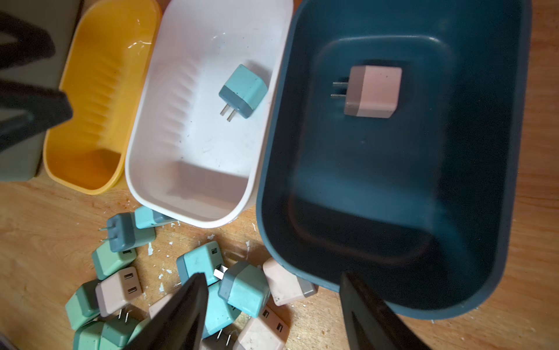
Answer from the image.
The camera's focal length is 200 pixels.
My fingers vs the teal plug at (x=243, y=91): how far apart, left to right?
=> 3.7 cm left
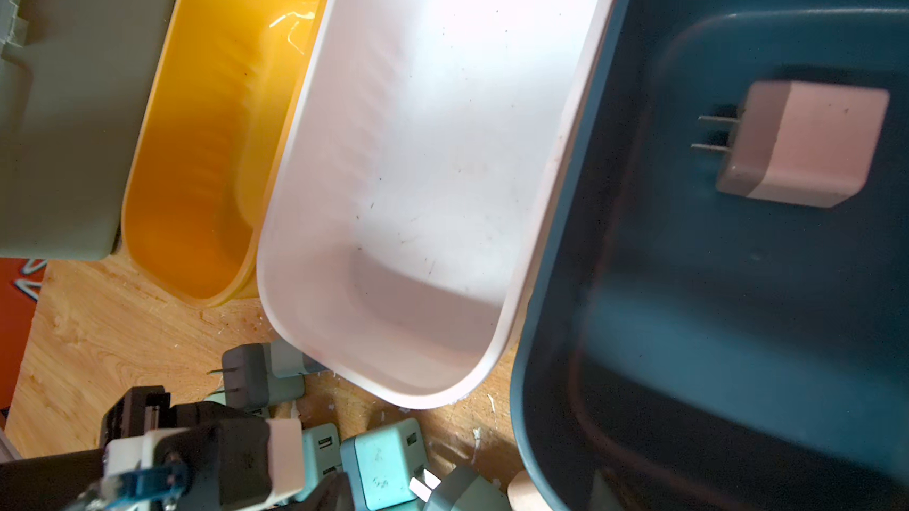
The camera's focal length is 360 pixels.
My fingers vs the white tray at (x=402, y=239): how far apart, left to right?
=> 5.0 cm left
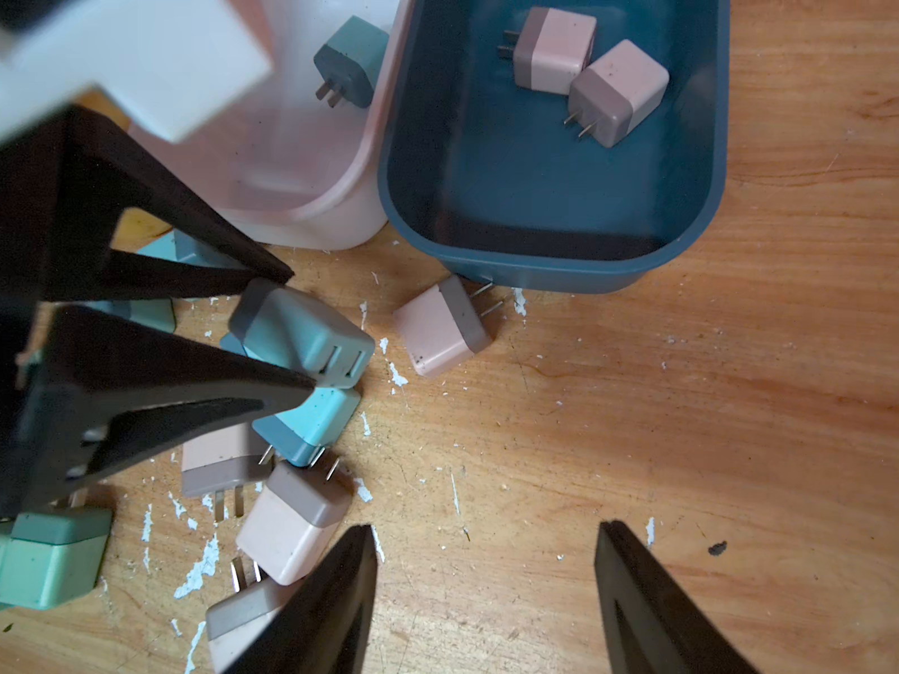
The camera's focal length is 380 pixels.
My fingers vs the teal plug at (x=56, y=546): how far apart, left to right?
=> 24.7 cm left
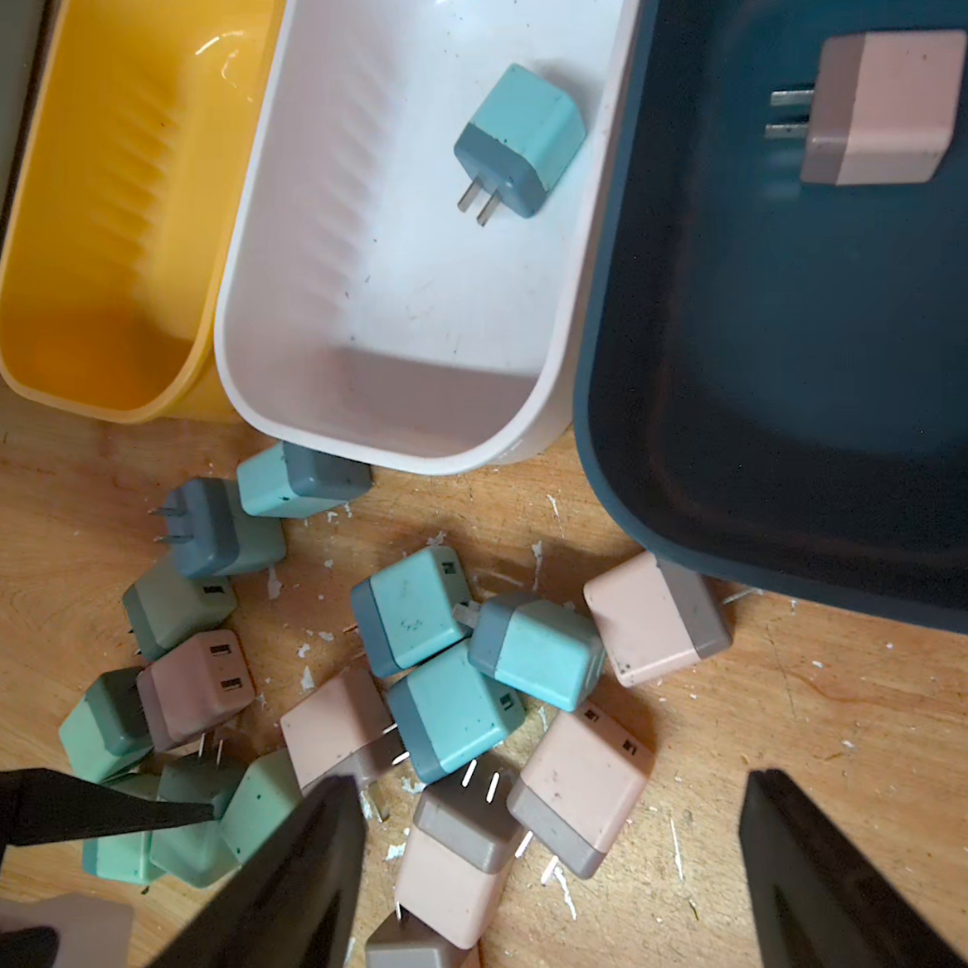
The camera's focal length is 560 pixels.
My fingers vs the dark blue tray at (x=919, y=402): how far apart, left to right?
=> 13.4 cm right
